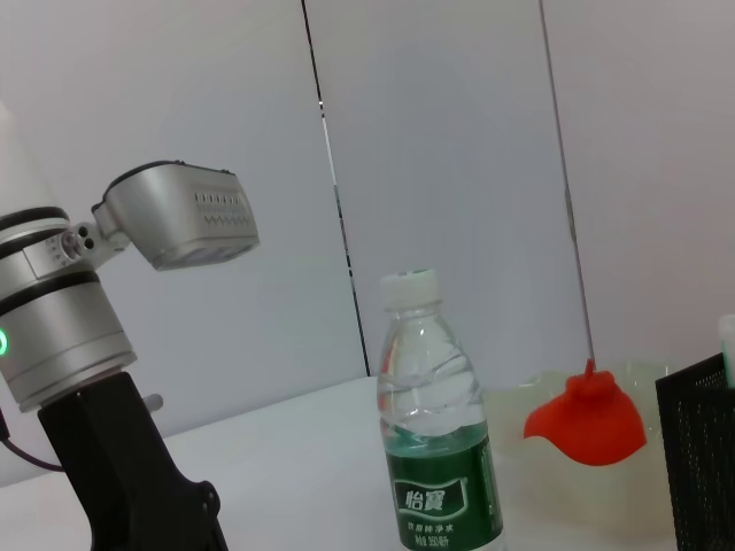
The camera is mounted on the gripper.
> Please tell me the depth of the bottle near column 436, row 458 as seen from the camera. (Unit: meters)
approx. 0.374 meters
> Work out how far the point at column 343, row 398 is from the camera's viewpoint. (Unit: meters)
approx. 0.888 meters
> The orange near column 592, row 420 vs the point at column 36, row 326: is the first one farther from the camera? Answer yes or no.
yes
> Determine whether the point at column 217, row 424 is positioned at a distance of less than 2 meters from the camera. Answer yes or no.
yes
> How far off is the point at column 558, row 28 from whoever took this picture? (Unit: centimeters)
approx. 63.0 centimeters
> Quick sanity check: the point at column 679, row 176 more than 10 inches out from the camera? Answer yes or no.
yes
